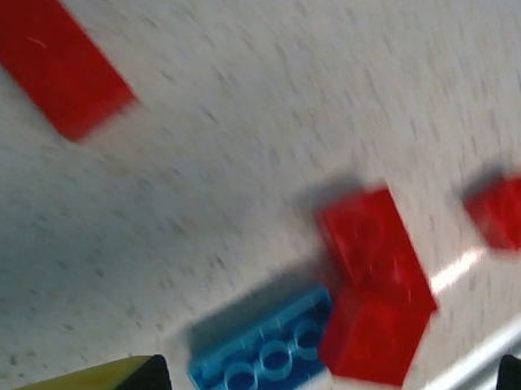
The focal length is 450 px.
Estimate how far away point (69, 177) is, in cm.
18.4
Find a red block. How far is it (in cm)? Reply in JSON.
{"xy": [9, 8], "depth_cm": 16.1}
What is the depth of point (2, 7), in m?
0.16
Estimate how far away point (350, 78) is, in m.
0.21
